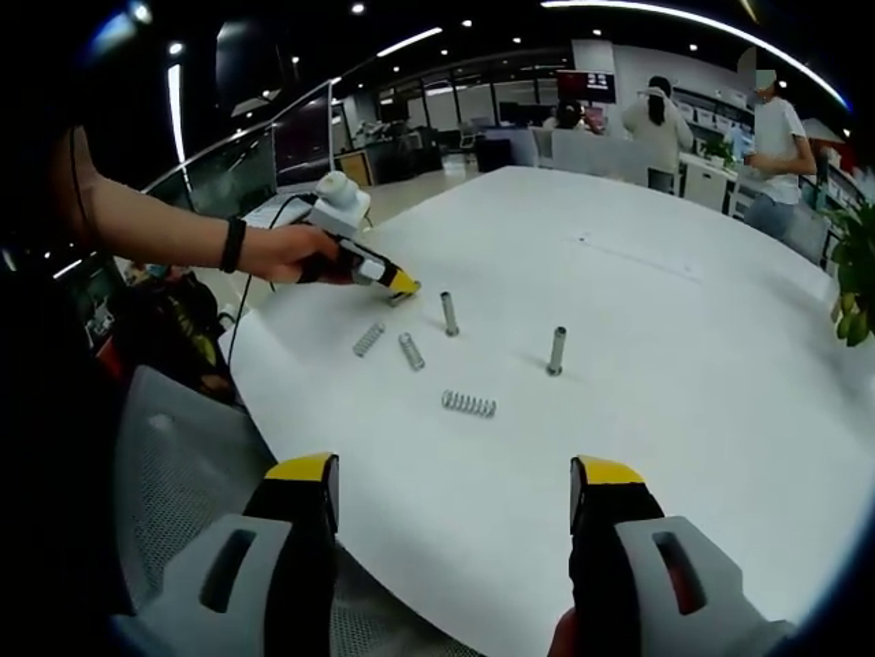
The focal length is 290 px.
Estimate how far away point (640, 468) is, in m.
0.194
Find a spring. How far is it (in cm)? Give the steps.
Pixel: (460, 403)
Edge pixels: (442, 397), (495, 410)
Size in the image = √((495 − 442)² + (410 − 397)²) = 55 px
Physical size ≈ 5.5 cm
Distance = focal length × physical size ÷ size in the image = 290 × 5.5 ÷ 55 = 29.0 cm
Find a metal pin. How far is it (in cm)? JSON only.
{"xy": [554, 368], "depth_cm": 28.5}
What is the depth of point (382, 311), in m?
0.418
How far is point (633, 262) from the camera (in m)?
0.419
